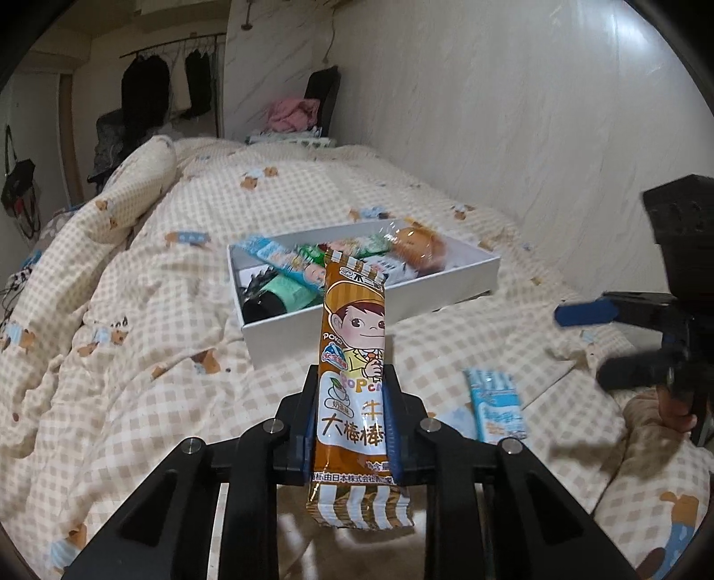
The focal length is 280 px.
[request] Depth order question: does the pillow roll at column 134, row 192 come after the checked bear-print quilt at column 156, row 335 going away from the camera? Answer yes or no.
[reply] yes
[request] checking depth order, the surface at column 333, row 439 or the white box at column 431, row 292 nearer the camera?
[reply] The surface at column 333, row 439 is closest.
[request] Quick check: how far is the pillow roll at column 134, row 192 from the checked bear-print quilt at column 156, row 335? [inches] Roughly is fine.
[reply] Around 18 inches.
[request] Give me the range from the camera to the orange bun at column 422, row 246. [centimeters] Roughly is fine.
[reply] It's about 28 centimeters away.
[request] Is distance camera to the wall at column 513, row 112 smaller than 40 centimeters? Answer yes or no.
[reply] no
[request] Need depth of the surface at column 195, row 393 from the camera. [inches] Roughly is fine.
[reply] 6 inches.
